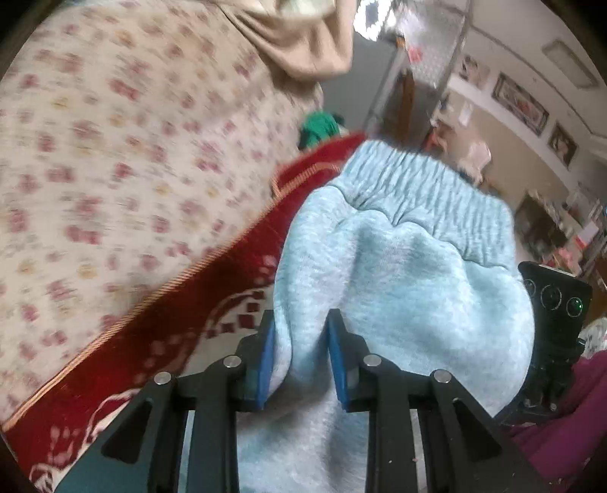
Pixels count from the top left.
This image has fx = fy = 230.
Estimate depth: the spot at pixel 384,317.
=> About 13.2 centimetres.
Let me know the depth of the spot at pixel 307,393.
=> About 10.3 centimetres.
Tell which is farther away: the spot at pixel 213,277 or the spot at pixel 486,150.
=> The spot at pixel 486,150.
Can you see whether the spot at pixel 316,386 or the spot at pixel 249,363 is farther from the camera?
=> The spot at pixel 316,386.
